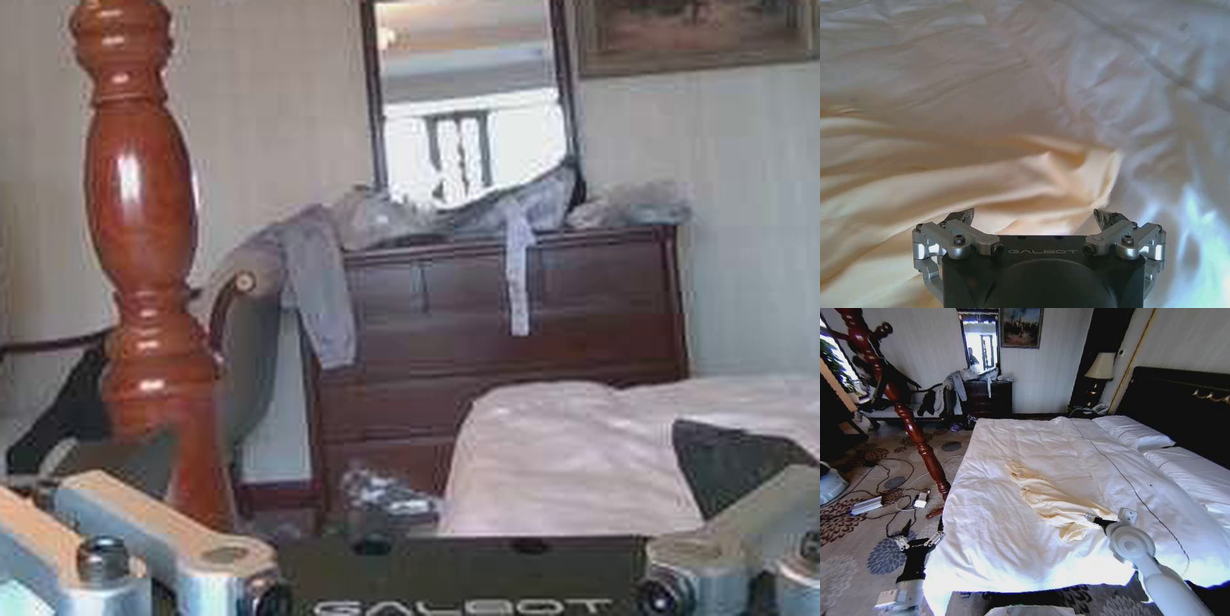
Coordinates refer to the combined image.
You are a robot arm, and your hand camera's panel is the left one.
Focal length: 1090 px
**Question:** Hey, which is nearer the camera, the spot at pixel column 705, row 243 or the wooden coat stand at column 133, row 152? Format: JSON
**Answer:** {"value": "wooden coat stand at column 133, row 152"}

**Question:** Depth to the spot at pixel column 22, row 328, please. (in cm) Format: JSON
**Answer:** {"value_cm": 396}

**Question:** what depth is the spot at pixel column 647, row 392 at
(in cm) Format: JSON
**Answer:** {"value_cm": 181}

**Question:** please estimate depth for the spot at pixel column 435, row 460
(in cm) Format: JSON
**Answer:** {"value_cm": 336}

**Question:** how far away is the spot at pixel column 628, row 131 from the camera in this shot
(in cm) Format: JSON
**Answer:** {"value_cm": 372}

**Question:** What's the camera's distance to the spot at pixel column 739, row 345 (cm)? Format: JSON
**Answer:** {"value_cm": 374}

